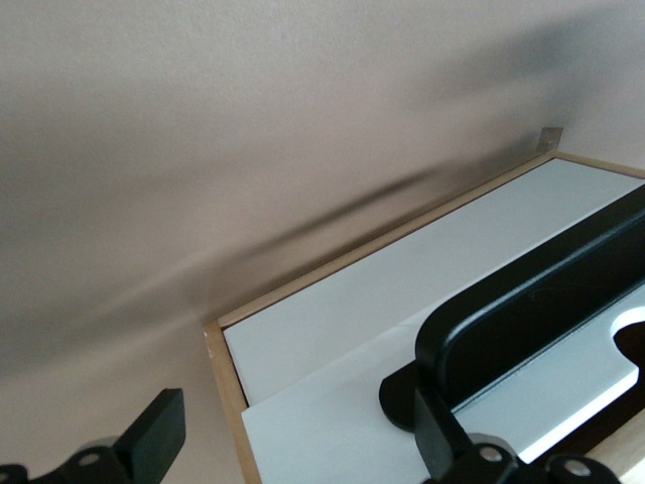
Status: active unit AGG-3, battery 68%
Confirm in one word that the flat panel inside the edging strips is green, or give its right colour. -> White
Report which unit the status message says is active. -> Unit AGG-3
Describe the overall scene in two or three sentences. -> A white panel edged with light wood-coloured strips sits against a plain beige-grey surface. Black mechanical parts, probably belonging to the gripper, reach in from the lower left and the right. Soft dark shadows spread across the plain surface.
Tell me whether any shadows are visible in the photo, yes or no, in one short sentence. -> Yes, there are shadows in the photo.
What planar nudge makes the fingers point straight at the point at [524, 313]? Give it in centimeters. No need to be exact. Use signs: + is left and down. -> (-9, -4)
